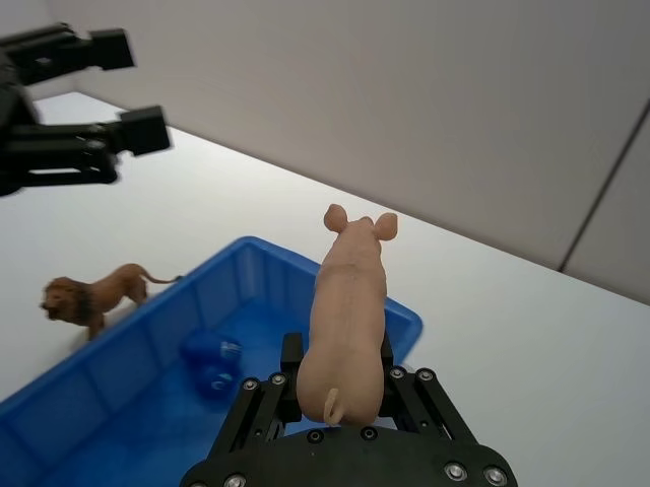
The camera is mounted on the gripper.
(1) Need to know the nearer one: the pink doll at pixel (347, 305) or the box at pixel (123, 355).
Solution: The nearer one is the pink doll.
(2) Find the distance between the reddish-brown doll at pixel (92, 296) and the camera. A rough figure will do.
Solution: It's 0.33 metres away.
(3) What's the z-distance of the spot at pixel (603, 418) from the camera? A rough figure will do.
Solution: It's about 0.32 metres away.
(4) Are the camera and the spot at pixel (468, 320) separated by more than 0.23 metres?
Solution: yes
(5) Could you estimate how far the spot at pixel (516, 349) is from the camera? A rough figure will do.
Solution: Somewhere near 0.37 metres.
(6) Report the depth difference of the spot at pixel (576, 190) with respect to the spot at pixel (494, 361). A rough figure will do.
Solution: By about 0.05 metres.
